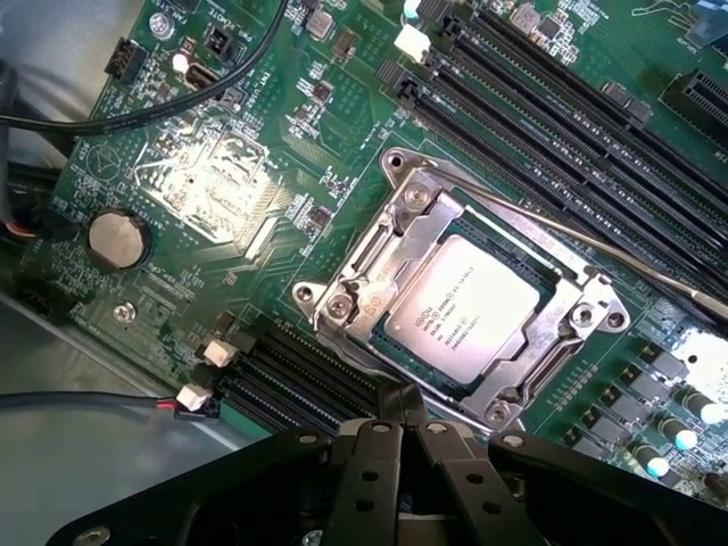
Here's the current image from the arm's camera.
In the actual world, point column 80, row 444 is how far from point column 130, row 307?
2.2 inches
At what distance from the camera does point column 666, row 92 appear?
5.4 inches
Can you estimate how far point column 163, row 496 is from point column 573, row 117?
5.9 inches
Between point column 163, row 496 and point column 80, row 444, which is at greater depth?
point column 80, row 444
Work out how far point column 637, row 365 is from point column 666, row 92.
3.6 inches
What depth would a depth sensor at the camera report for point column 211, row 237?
6.3 inches
